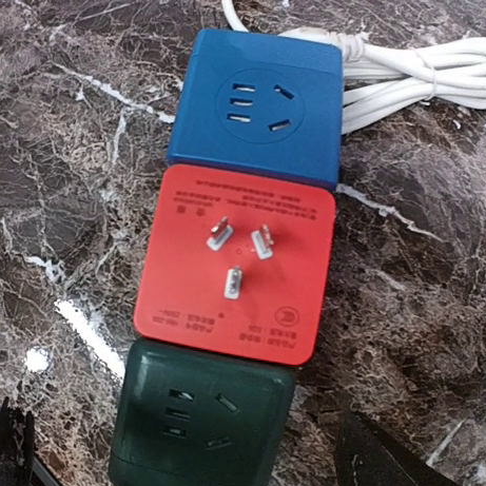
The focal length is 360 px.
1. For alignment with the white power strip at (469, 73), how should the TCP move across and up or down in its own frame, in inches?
Right 6.2 inches, up 4.6 inches.
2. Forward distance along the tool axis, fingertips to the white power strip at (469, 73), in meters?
0.113 meters.
